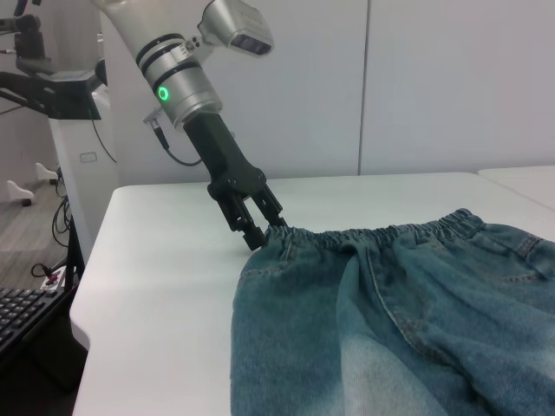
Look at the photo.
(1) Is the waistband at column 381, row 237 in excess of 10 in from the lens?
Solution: yes
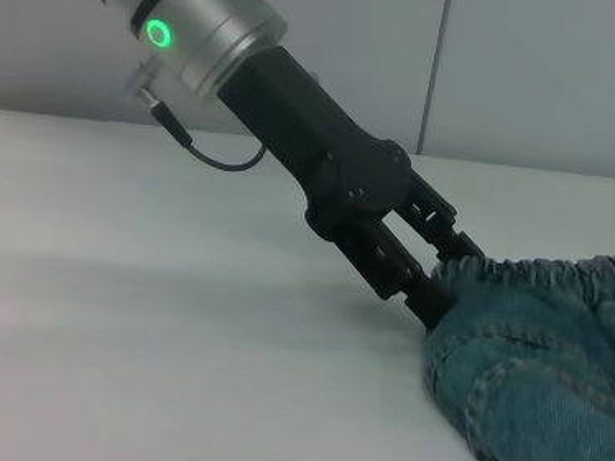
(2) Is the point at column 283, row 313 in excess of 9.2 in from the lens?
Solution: yes
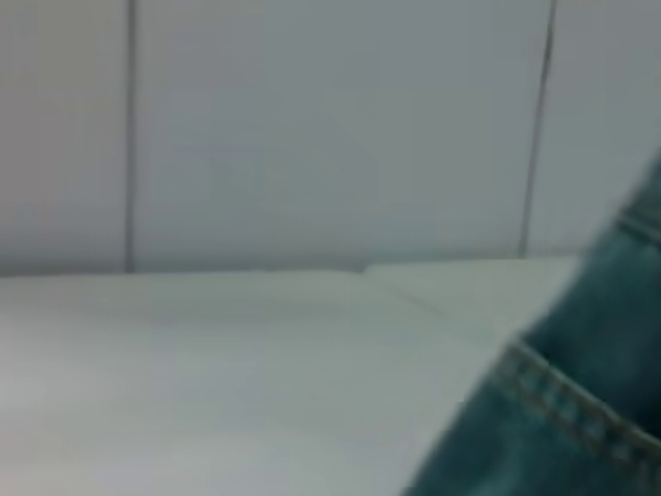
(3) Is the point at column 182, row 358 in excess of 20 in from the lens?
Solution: yes
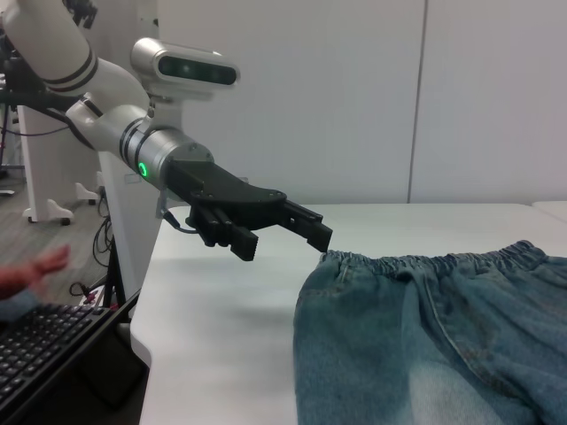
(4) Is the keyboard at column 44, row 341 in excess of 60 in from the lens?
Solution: no
